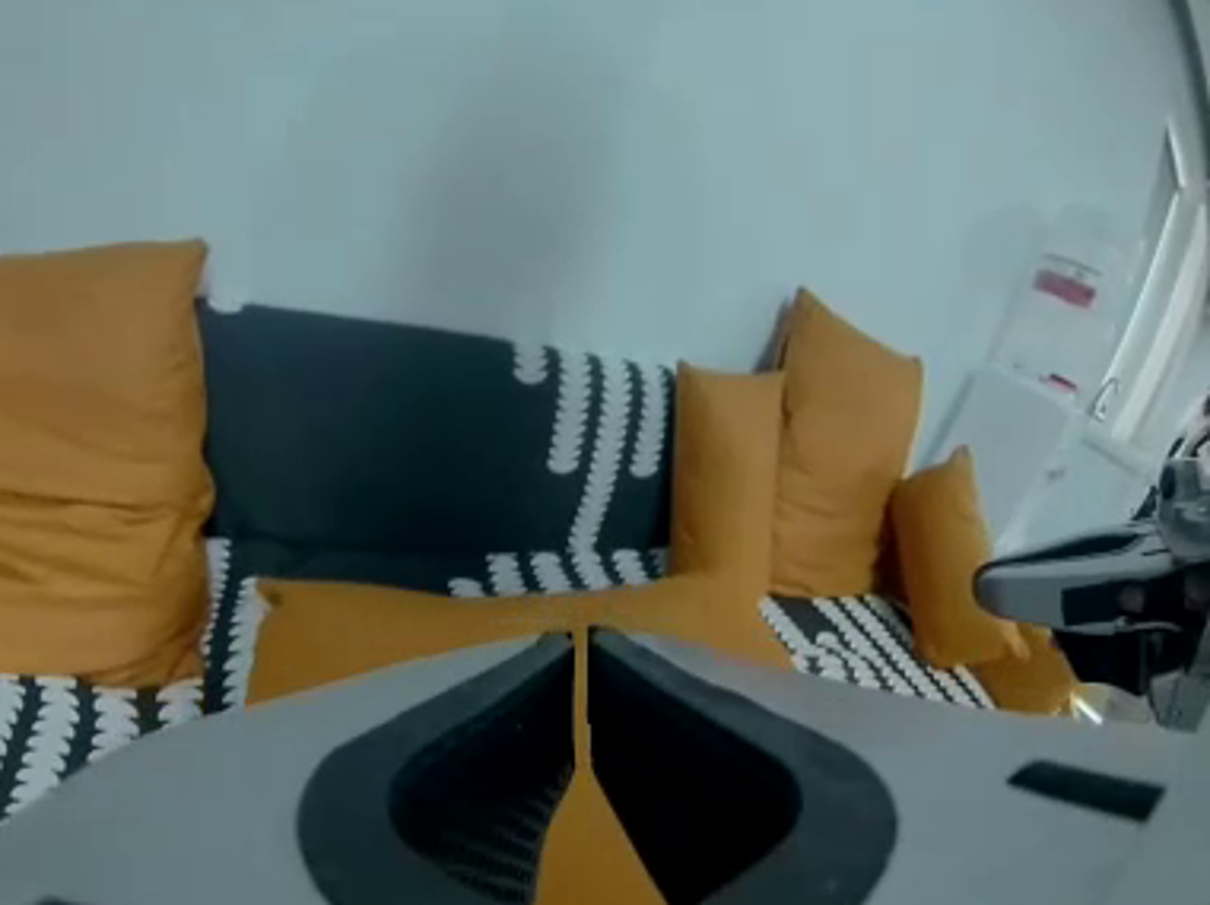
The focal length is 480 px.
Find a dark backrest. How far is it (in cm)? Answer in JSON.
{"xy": [354, 436], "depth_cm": 55.8}
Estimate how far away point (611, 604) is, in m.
0.443
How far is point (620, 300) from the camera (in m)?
0.683
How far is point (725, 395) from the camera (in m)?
0.665
